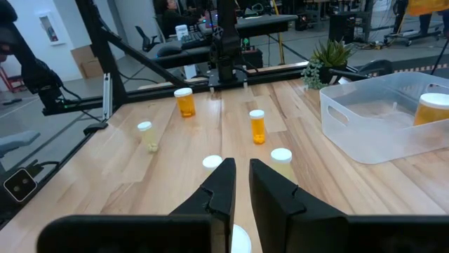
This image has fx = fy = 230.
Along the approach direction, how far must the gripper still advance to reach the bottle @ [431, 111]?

Approx. 22.6 cm

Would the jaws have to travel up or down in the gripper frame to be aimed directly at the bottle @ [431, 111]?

Down

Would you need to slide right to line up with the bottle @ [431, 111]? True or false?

True

